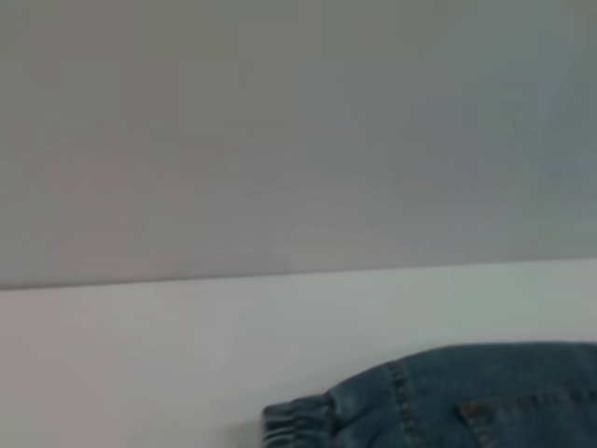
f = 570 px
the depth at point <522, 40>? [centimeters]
37.6 cm
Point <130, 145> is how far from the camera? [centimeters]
37.8 cm
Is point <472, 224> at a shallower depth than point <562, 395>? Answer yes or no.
no
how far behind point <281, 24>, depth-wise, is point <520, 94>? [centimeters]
5.6 cm
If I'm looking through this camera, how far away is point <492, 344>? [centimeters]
42.4 cm
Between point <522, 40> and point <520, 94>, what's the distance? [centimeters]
4.0 cm
